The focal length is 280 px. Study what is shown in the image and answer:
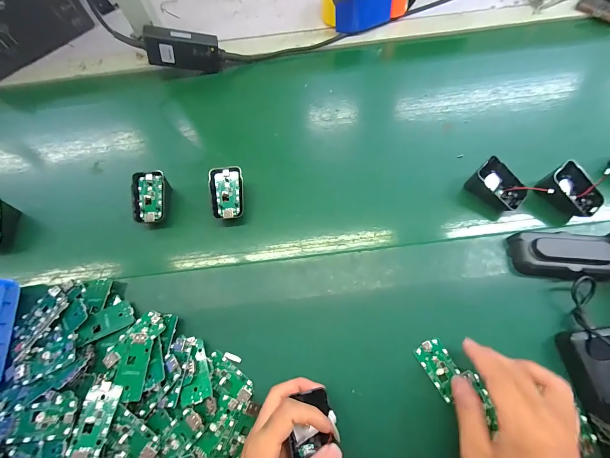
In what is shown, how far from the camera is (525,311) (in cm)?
32.0

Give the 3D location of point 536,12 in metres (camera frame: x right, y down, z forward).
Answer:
(0.445, -0.416, 0.533)

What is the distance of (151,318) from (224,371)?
0.333 ft

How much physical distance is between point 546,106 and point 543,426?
465 millimetres

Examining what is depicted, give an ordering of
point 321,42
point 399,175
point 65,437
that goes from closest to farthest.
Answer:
point 65,437, point 321,42, point 399,175

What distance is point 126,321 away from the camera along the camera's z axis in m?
0.315

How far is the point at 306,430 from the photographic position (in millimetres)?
256

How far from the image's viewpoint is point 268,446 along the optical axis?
0.707 ft

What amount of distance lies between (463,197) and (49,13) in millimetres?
923

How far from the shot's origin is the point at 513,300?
322 mm

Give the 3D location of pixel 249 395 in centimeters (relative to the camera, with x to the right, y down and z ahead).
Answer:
(-5.8, 17.5, 29.0)

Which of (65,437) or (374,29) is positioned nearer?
(65,437)

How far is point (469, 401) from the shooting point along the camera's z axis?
247 mm

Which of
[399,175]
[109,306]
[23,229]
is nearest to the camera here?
[109,306]

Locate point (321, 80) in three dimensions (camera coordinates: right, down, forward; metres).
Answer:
(0.036, -0.325, 0.606)

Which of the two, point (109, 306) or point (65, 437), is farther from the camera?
point (109, 306)

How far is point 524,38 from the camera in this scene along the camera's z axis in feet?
1.964

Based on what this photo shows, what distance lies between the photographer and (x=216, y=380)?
0.985 ft

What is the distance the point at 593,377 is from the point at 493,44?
0.675 meters

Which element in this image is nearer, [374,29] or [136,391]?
[136,391]

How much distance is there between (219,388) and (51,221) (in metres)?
0.377

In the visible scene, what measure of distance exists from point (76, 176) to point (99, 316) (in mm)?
273

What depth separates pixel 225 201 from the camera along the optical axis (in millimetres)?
373
